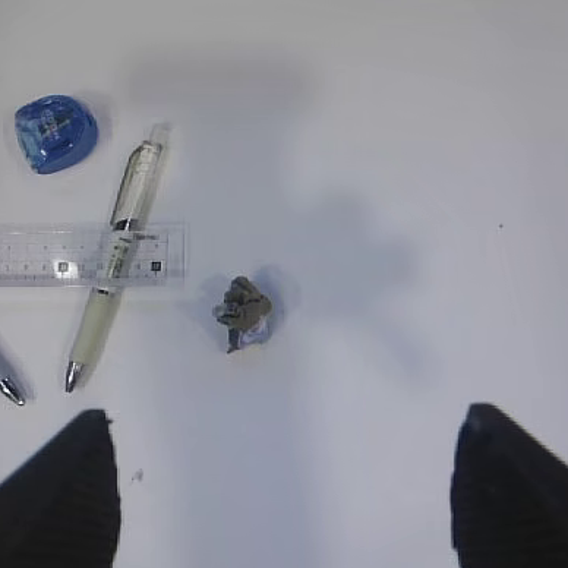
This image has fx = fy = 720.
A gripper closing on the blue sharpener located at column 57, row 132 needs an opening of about 0.04 m.
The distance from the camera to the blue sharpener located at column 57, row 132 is 0.38 m.
